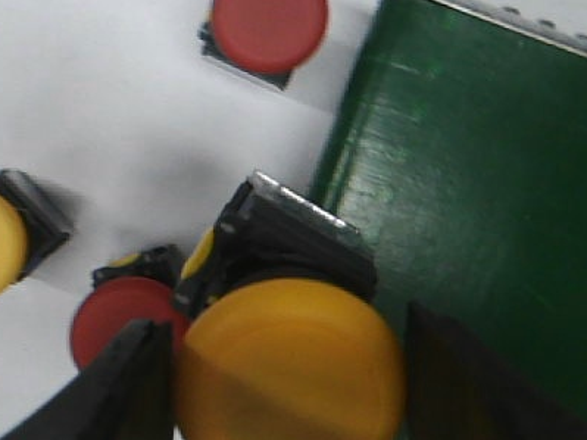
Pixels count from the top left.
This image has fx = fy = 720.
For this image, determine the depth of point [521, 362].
Close to 256 millimetres.
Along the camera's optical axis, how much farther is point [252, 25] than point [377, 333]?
I'd say 105 millimetres.
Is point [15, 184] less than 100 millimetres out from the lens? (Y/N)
N.
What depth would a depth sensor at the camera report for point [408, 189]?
It's roughly 245 millimetres from the lens.
